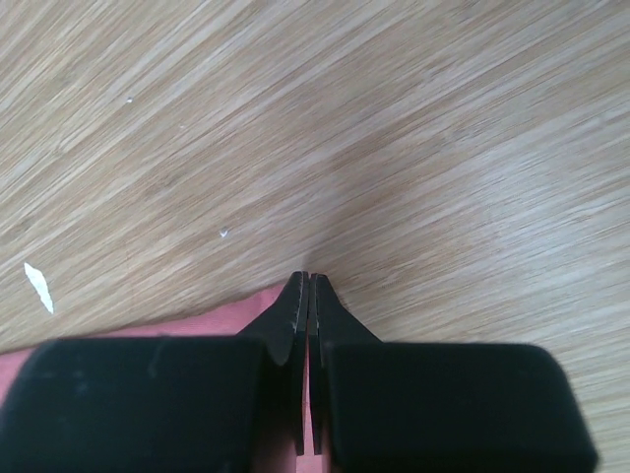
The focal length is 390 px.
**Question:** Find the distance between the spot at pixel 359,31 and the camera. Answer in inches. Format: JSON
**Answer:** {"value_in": 5.1}

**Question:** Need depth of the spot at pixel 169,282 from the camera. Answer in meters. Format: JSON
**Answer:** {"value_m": 0.177}

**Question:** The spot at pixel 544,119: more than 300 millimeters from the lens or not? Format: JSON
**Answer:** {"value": false}

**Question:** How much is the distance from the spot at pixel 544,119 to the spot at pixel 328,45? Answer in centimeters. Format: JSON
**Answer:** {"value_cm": 7.5}

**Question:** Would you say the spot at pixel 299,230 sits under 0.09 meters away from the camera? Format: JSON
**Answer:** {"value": false}

